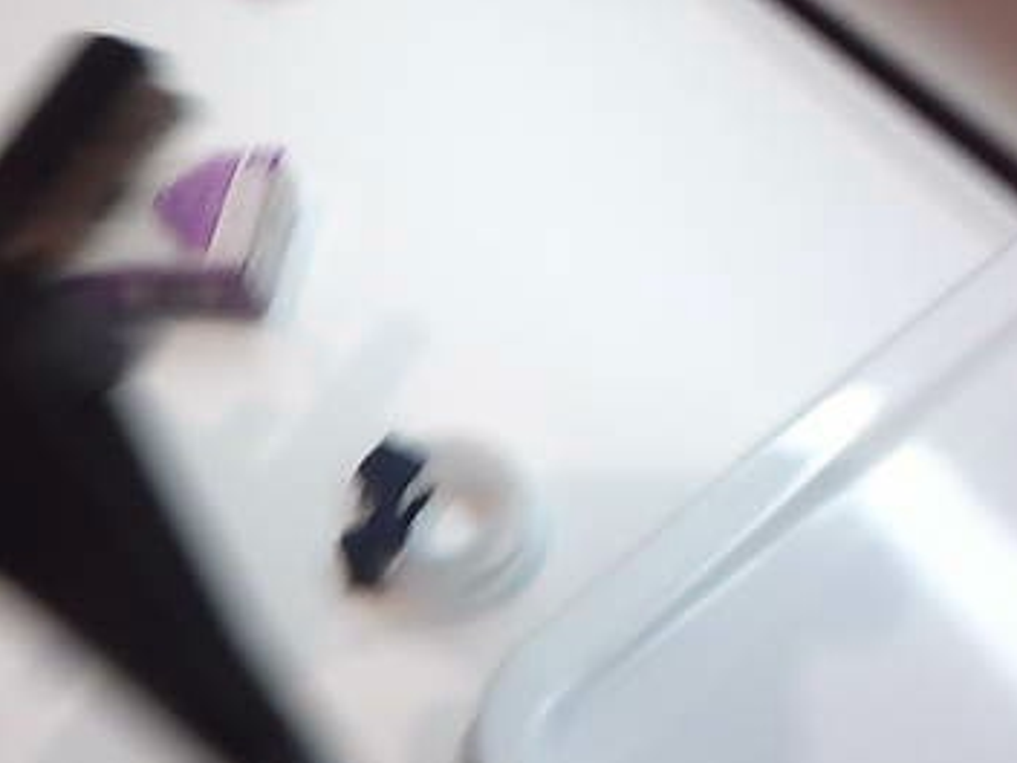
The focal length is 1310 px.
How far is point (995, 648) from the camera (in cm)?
16.6
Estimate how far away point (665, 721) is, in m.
0.168
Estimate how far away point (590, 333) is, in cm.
41.1
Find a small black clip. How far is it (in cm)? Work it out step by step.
Pixel: (391, 466)
Opposite edges: (347, 575), (411, 449)
Apparent size = sqrt((411 - 347)**2 + (575 - 449)**2) = 141 px
Real size ~ 4.0 cm
Depth = focal length * real size / apparent size = 1310 * 4.0 / 141 = 37.2 cm
